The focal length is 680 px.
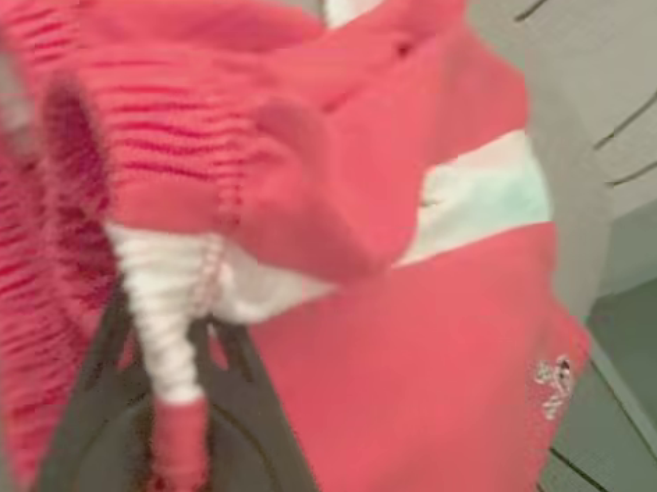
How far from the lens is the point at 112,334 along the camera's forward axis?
0.268 feet

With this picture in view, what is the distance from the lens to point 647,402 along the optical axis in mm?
1006

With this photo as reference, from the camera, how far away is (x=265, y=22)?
16.7 centimetres

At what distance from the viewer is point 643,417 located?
1.006m

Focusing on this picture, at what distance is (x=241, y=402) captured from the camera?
3.00 inches

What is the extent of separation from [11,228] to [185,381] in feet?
0.190

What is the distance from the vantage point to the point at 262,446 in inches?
2.79

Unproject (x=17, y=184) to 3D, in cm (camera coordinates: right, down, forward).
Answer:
(-5.6, -1.1, 11.5)

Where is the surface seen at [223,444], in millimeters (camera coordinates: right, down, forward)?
(-11, 21, 73)

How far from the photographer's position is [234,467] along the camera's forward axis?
2.76 inches

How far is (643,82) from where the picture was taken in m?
0.952

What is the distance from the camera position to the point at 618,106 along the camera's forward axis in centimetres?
97.0

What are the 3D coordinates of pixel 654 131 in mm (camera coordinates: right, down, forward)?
(401, -146, 956)
